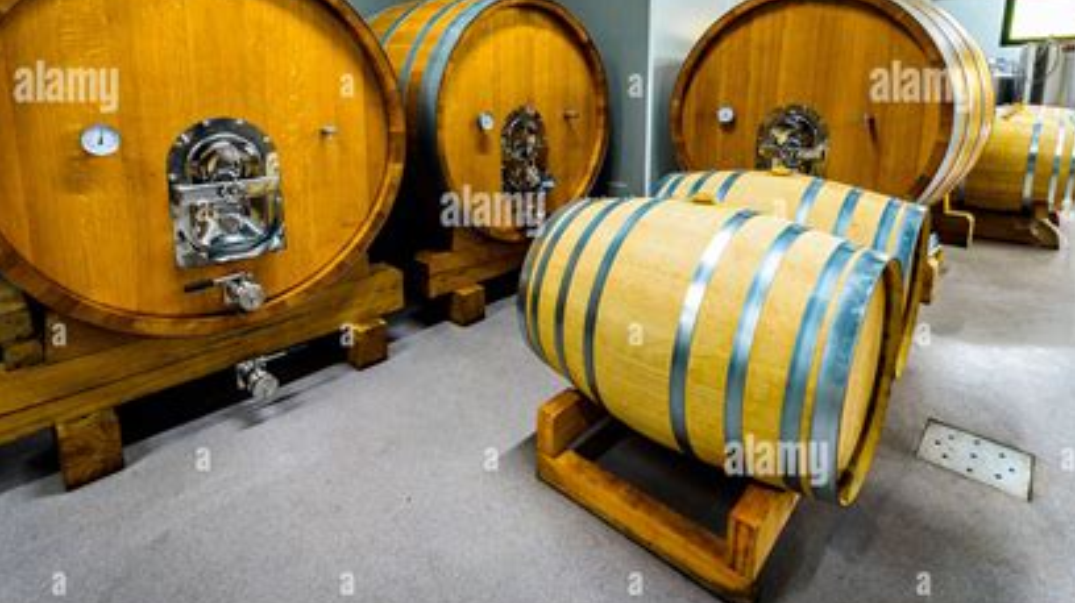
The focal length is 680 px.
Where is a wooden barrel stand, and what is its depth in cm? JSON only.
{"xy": [135, 369], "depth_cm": 238.3}
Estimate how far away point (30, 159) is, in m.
2.073
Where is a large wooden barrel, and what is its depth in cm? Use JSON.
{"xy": [159, 127], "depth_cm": 228.6}
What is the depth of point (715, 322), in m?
1.765
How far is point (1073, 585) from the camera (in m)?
1.853
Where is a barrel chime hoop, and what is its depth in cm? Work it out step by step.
Position in the image: (810, 348)
Edge pixels: (783, 480), (841, 243)
Size in the image = sqrt((841 - 783)^2 + (480 - 243)^2) = 244 px
Real size: about 59.6 cm
Distance from the camera = focal length * real size / size in the image = 680 * 59.6 / 244 = 166.1 cm
